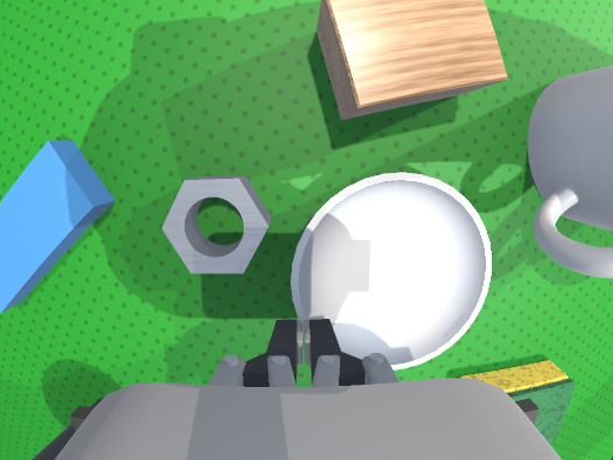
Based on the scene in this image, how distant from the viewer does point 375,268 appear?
0.169 m

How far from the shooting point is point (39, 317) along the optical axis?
175 millimetres

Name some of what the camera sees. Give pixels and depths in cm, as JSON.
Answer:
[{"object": "mug", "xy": [607, 165], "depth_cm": 10.9}, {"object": "block", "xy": [407, 41], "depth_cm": 11.0}, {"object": "nut", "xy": [194, 240], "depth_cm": 15.4}, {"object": "bowl", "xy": [393, 267], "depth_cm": 16.9}]

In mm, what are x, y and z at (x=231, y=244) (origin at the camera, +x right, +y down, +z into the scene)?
(-34, 6, 169)

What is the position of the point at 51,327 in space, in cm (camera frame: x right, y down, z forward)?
(-14.6, 5.7, 17.6)

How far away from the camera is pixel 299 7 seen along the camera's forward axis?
148mm

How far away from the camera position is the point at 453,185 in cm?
16.7

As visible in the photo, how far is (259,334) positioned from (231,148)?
8.9cm

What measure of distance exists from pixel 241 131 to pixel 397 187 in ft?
0.233

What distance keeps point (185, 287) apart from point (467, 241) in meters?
0.132

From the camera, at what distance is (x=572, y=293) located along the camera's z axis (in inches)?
7.13

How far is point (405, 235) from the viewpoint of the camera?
166 millimetres

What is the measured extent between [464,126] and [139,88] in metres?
0.152

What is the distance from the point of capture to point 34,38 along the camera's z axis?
144 millimetres

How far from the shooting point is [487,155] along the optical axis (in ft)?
0.539
